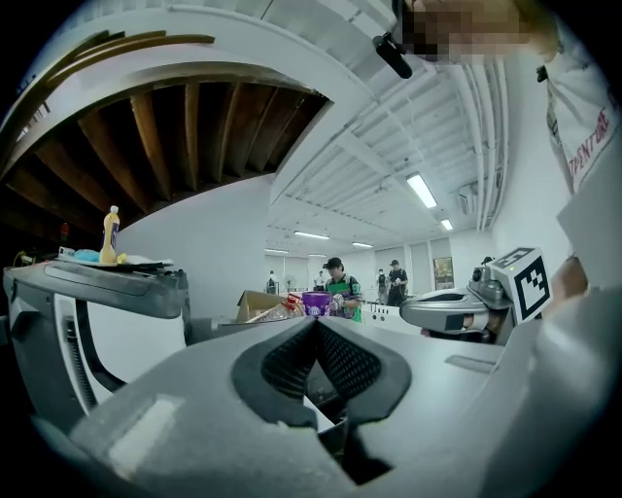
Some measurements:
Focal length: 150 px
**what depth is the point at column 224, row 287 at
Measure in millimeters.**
1382 millimeters

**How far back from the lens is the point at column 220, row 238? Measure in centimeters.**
143.1 centimeters

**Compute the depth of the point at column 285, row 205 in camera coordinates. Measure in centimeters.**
285.4 centimeters

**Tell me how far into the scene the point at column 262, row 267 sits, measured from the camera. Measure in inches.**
67.0 inches

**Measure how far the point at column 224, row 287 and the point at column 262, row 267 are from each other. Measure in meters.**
0.495 meters

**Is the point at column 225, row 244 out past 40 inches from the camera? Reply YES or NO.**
YES

